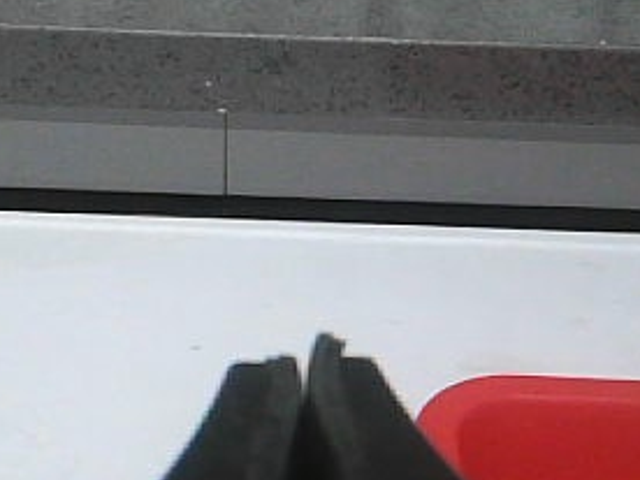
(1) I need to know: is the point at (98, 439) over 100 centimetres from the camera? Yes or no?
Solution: No.
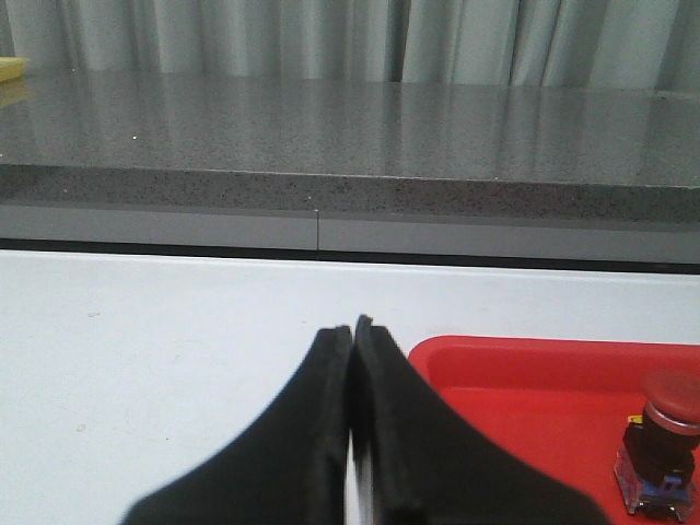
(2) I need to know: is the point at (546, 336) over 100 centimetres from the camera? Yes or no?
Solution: No.
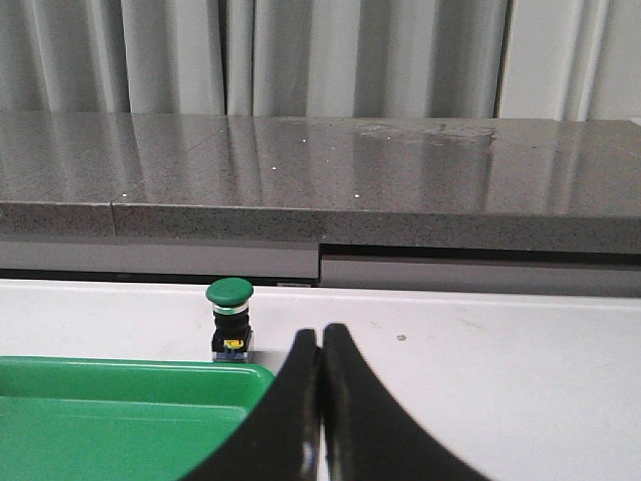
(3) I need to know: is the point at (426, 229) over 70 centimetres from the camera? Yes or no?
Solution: No.
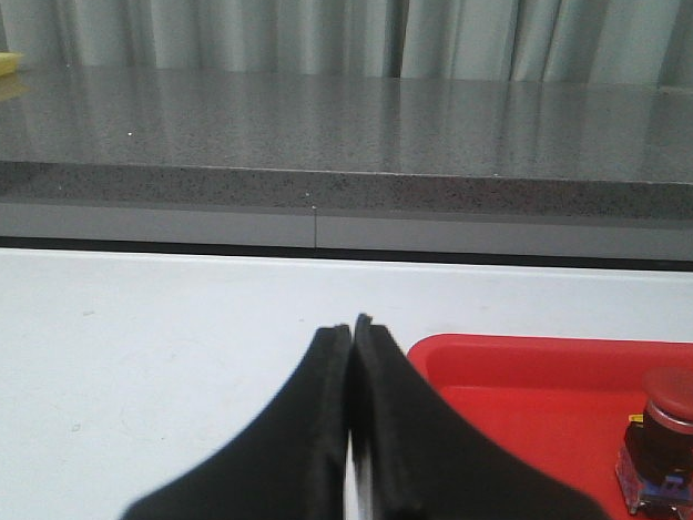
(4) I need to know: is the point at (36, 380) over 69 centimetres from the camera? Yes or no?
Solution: No.
